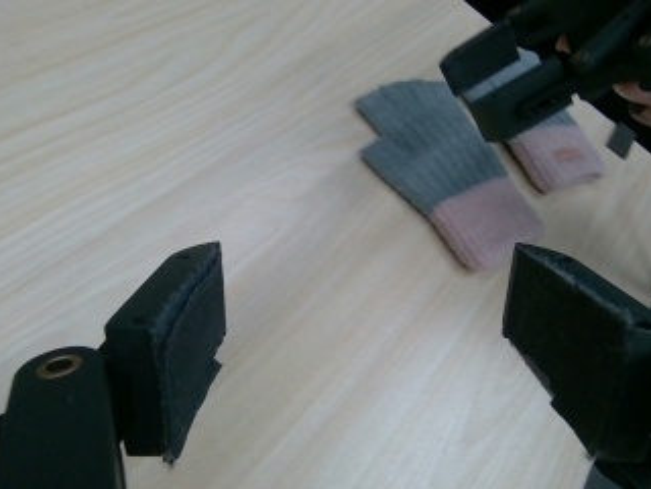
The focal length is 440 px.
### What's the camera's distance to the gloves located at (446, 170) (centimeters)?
31.3 centimeters.

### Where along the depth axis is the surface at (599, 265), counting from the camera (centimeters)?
33.0 centimeters.

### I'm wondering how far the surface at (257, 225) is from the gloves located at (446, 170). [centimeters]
14.1 centimeters.

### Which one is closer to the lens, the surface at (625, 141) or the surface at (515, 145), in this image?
The surface at (515, 145).

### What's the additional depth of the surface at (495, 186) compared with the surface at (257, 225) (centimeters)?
5.0 centimeters.

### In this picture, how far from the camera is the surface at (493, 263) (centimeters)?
28.0 centimeters.

